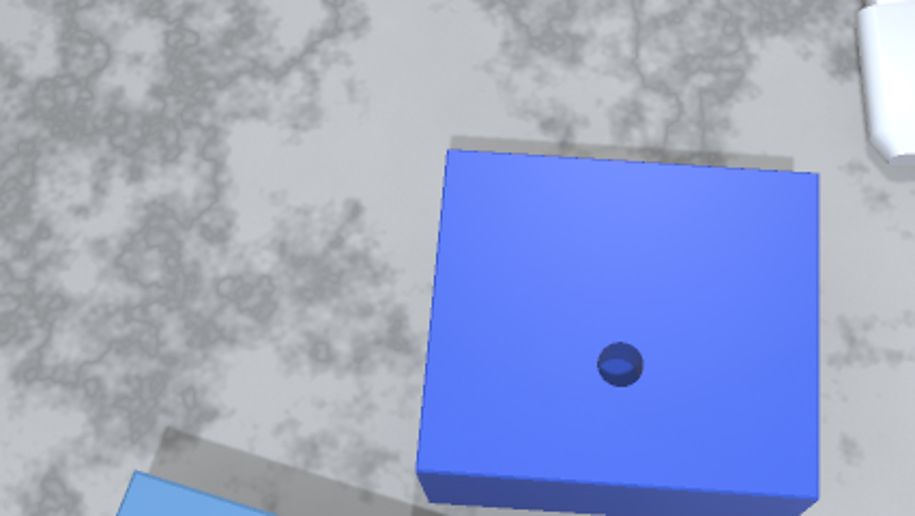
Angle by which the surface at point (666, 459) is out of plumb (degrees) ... 90°
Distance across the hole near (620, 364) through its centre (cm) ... 0.9 cm
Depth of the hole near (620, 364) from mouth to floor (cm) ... 1.3 cm
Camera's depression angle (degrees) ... 71°
